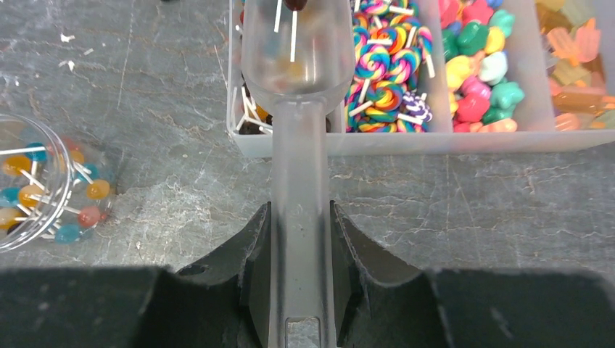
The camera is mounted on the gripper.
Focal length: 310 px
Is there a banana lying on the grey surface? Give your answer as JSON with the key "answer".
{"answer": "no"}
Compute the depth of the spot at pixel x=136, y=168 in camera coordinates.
About 24.0 cm
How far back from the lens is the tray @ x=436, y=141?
About 21.3 cm
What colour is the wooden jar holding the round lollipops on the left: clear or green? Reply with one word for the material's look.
Clear
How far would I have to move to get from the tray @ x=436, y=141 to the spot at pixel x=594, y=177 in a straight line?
About 16.3 cm
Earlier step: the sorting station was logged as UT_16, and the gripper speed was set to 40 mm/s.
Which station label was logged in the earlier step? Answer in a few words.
Station UT_16
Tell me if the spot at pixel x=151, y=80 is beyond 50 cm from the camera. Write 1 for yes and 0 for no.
0
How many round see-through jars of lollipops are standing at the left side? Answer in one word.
One
